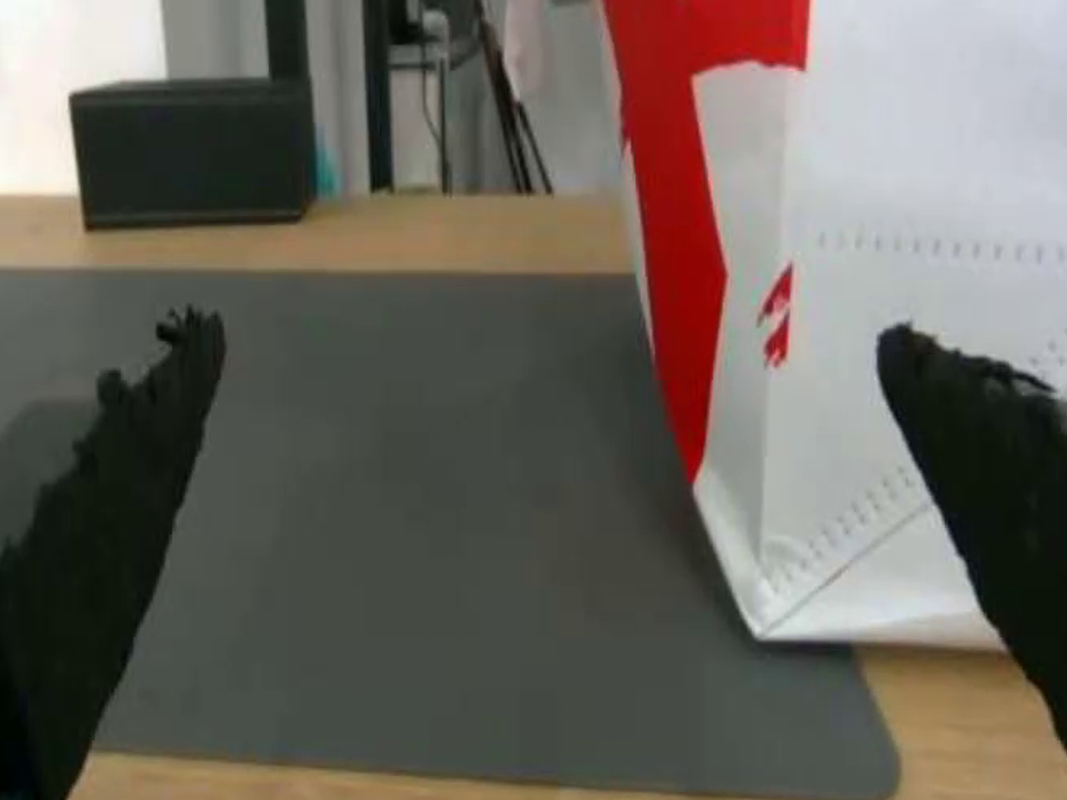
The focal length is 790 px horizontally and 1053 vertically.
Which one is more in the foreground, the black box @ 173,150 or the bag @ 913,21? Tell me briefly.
The bag is in front.
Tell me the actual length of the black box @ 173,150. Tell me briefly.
About 21.3 centimeters.
